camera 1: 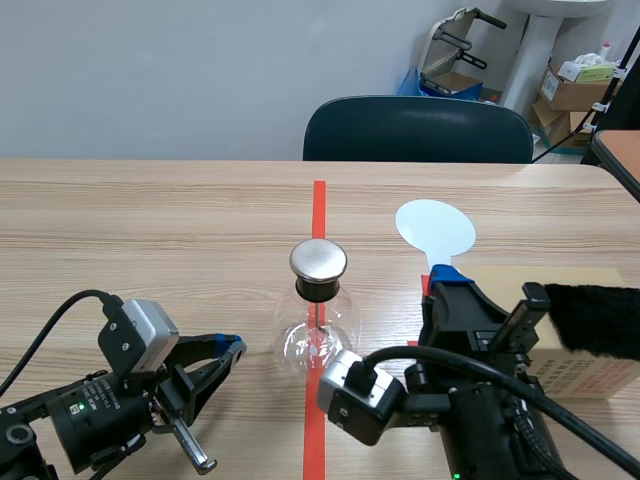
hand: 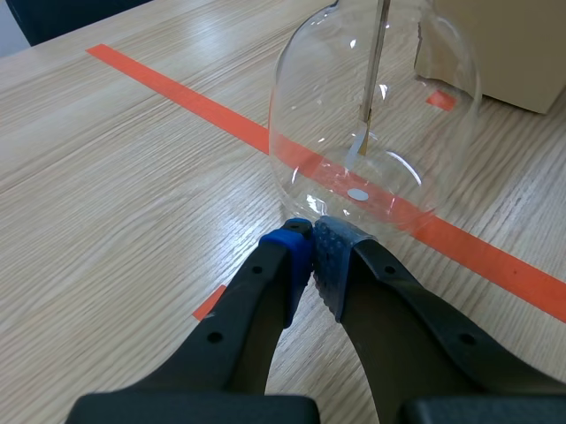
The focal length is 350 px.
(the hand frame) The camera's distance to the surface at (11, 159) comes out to 243 millimetres.
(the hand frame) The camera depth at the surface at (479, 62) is 238 millimetres.
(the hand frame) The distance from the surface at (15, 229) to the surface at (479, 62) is 316 millimetres.
